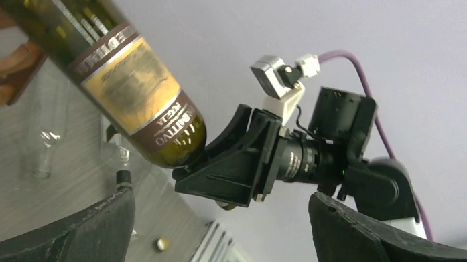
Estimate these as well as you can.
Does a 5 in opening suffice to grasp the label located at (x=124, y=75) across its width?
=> Yes
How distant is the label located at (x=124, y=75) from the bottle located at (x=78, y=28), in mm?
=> approx 45 mm
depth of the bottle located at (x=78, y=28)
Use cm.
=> I'd say 21.4 cm.
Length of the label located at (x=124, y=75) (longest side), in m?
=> I'd guess 0.100 m.
